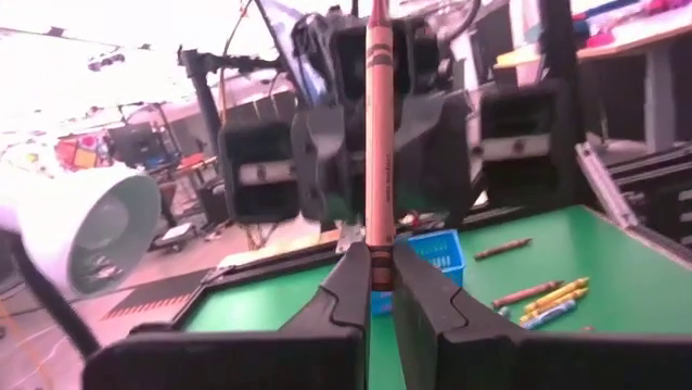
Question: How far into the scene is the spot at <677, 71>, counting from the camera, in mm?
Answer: 1797

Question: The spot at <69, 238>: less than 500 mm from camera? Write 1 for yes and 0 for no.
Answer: 1

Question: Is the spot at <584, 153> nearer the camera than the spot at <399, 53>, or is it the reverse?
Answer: spot at <399, 53>

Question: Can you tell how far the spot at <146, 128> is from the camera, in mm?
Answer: 3740

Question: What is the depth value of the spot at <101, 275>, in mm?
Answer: 365

